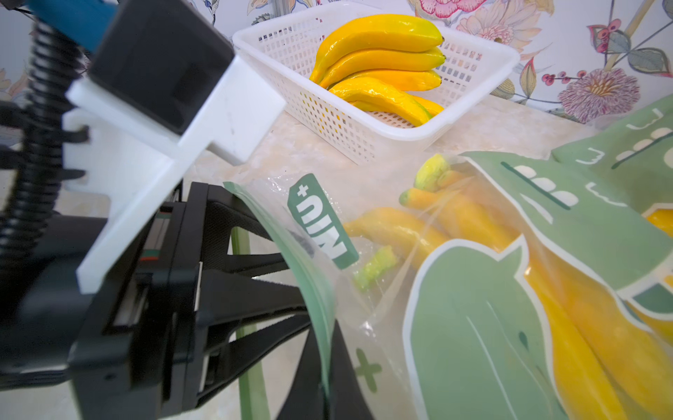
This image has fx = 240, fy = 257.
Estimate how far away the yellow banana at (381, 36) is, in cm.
32.4
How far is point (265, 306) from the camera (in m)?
0.10
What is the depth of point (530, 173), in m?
0.19
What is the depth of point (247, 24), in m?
0.62
